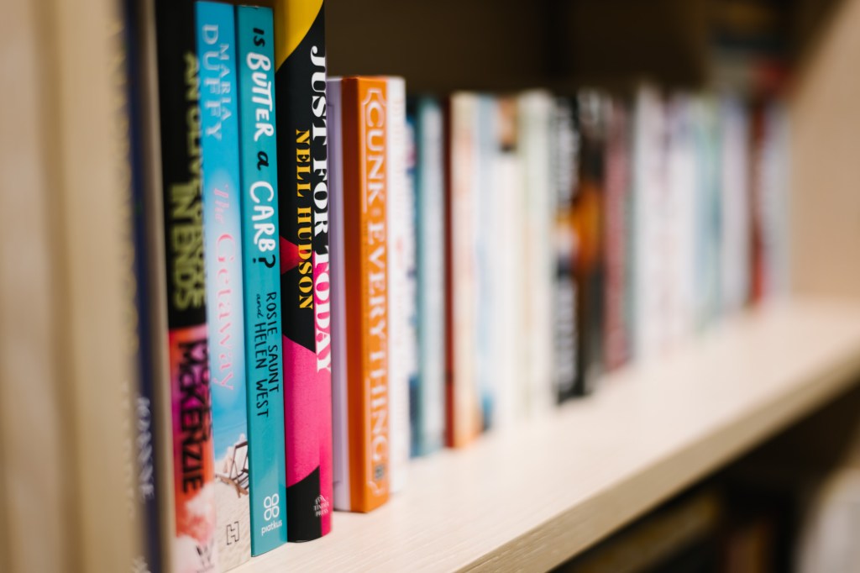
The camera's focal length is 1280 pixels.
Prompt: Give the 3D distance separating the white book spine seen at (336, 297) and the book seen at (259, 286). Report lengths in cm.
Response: 5.1 cm

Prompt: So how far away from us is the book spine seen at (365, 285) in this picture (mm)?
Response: 573 mm

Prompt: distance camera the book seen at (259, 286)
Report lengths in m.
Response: 0.532 m

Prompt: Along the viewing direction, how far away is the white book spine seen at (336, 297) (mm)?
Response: 574 mm

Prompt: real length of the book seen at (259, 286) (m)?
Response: 0.224 m

